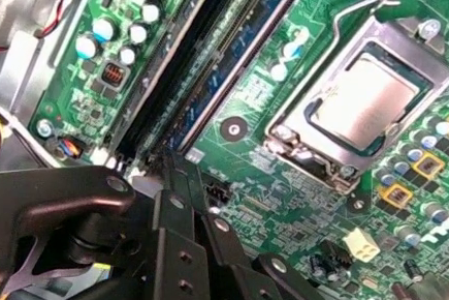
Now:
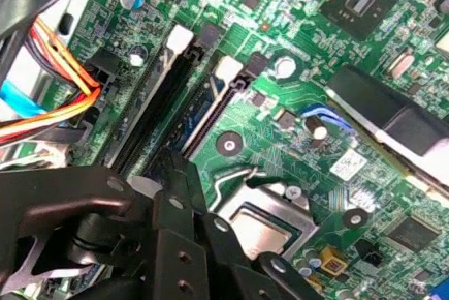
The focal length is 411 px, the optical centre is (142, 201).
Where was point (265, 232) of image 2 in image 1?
[388, 86]
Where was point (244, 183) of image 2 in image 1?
[371, 16]
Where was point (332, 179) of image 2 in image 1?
out of view
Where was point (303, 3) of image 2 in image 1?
out of view
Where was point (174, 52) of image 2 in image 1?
out of view
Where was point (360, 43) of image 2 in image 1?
out of view
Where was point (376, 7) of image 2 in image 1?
out of view
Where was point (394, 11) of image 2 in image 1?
out of view
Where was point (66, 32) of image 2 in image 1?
out of view
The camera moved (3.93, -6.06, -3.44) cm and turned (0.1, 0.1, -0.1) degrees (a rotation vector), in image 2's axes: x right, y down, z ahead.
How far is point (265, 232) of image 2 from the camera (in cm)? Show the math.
In image 1: (388, 86)
Lens distortion: small
Corrected for the turn = (388, 86) rotated by (-0.1, -0.1, 0.1) degrees = (387, 87)
Parallax in y = 87 - 232 = -145 px
Pixels from centre = 87 - 201 = -114 px
Depth = (focal length × move down - pixels from centre × move ahead) / parallax = (411 × (-6.06) - (-114) × (-3.44)) / (-145) = (-2490.66 - 392.16) / (-145) = -2882.82 / (-145) = 19.9 cm
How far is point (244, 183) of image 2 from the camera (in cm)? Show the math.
In image 1: (371, 16)
Lens distortion: small
Corrected for the turn = (371, 16) rotated by (-0.1, -0.1, 0.1) degrees = (370, 17)
Parallax in y = 17 - 183 = -166 px
Pixels from centre = 17 - 201 = -184 px
Depth = (focal length × move down - pixels from centre × move ahead) / parallax = (411 × (-6.06) - (-184) × (-3.44)) / (-166) = (-2490.66 - 632.96) / (-166) = -3123.62 / (-166) = 18.8 cm
